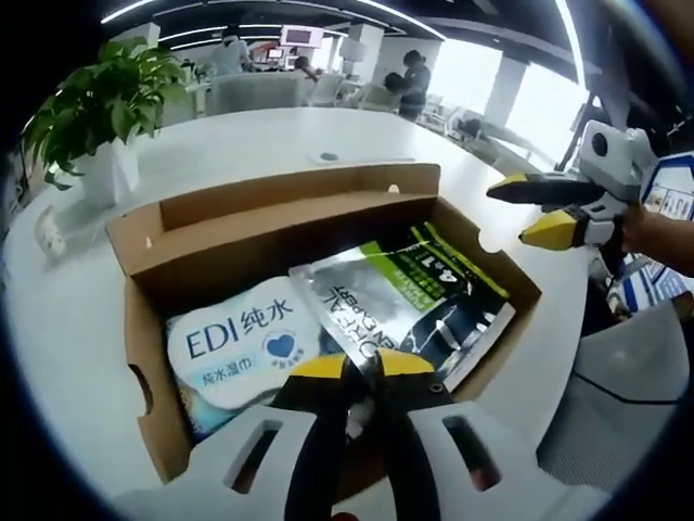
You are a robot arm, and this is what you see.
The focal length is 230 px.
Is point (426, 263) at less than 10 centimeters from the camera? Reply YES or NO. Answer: NO.
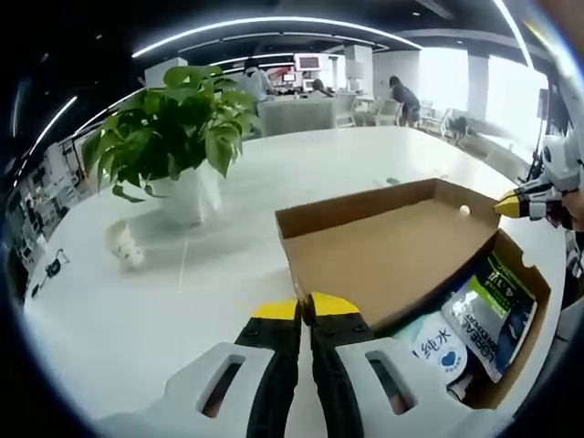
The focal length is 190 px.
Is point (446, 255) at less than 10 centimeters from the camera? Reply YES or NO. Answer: NO.
